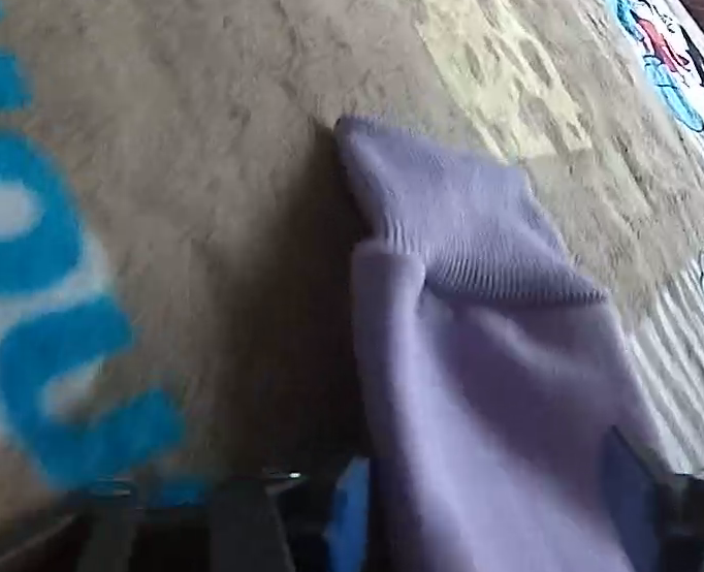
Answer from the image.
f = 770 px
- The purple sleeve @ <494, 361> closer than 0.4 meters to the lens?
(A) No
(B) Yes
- B
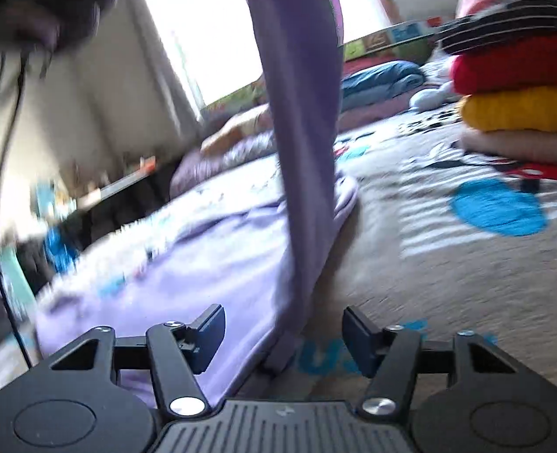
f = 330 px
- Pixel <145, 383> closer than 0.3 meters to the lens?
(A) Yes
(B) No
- A
